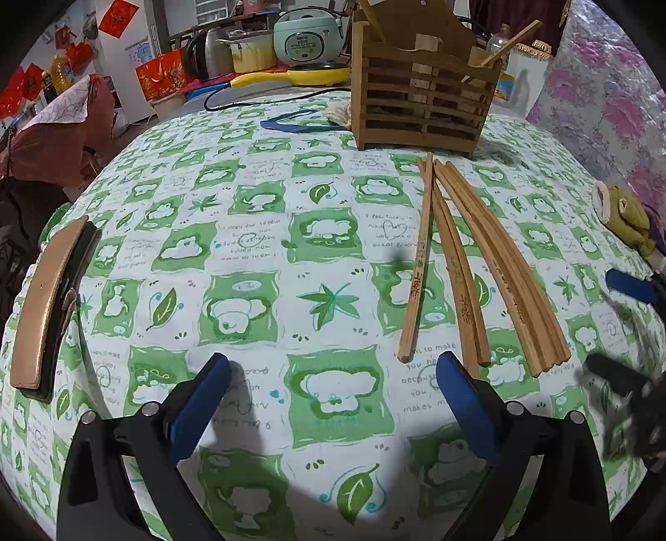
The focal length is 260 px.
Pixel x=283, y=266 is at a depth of 0.146 m.
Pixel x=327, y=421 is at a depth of 0.098 m.
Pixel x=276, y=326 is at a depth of 0.124 m.
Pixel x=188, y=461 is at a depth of 0.081 m.
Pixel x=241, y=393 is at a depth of 0.104 m.
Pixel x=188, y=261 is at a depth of 0.147 m.
